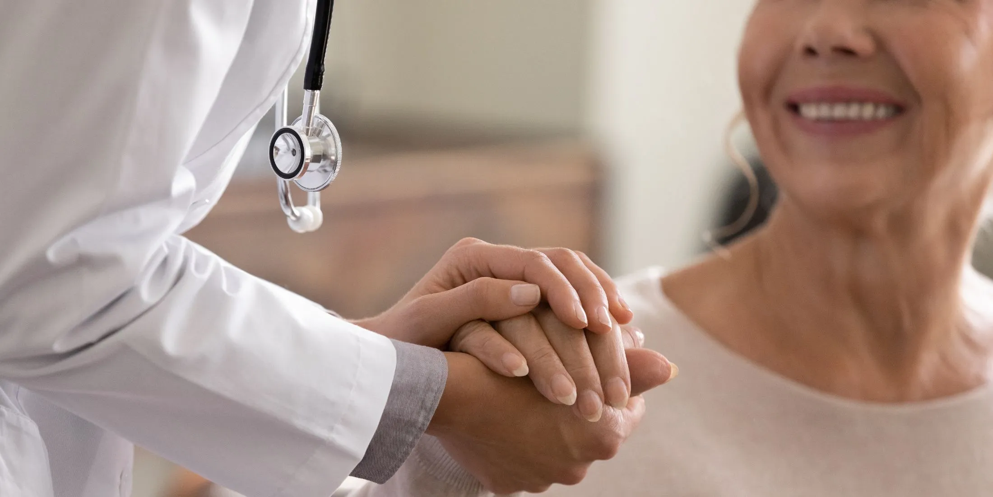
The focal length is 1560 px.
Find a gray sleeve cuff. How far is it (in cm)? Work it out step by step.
Position in the image: (404, 410)
Endpoints: (373, 481), (431, 348)
Size in pixels = √((431 - 373)² + (481 - 348)²) = 145 px
Real size ≈ 9.3 cm
Distance from the camera = focal length · real size / size in pixels = 1560 · 9.3 / 145 = 100.1 cm
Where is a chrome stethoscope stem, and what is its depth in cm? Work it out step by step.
Position in the image: (280, 181)
Endpoints: (283, 88), (291, 220)
Size in pixels = √((291 - 283)² + (220 - 88)²) = 132 px
Real size ≈ 9.1 cm
Distance from the camera = focal length · real size / size in pixels = 1560 · 9.1 / 132 = 107.5 cm
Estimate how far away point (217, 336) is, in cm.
92.9
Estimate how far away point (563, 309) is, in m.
1.046
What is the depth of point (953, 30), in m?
1.274
